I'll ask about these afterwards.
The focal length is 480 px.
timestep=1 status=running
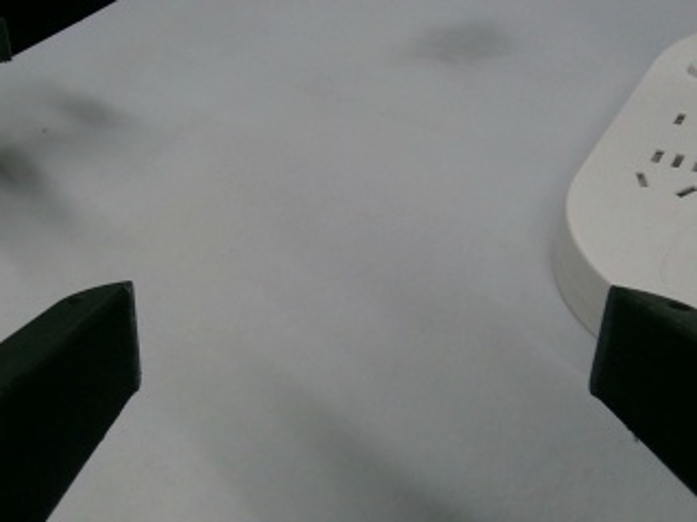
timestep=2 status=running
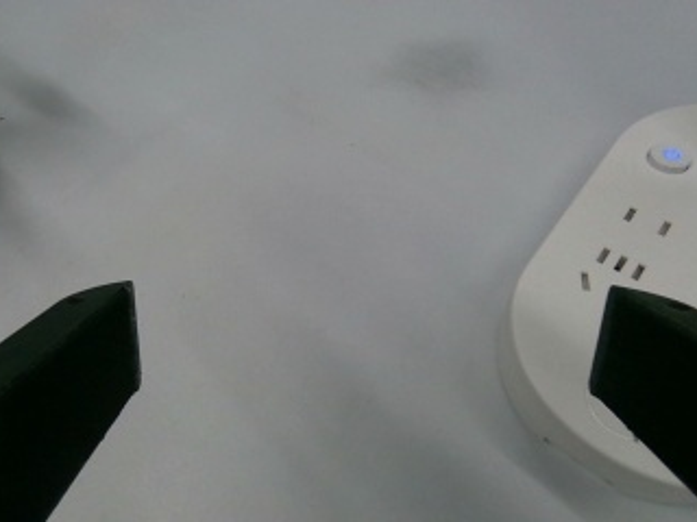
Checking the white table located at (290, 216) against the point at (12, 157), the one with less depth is the white table located at (290, 216).
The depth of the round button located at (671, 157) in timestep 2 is 205 millimetres.
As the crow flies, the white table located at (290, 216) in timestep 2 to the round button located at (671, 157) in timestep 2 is 172 millimetres.
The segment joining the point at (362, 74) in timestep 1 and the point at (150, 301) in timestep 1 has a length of 197 millimetres.
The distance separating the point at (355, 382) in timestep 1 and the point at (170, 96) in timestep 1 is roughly 274 millimetres.
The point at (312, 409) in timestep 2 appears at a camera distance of 194 millimetres.
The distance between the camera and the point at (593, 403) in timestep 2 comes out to 157 millimetres.
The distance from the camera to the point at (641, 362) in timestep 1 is 83 millimetres.
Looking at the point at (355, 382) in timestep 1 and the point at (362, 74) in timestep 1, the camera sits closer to the point at (355, 382) in timestep 1.
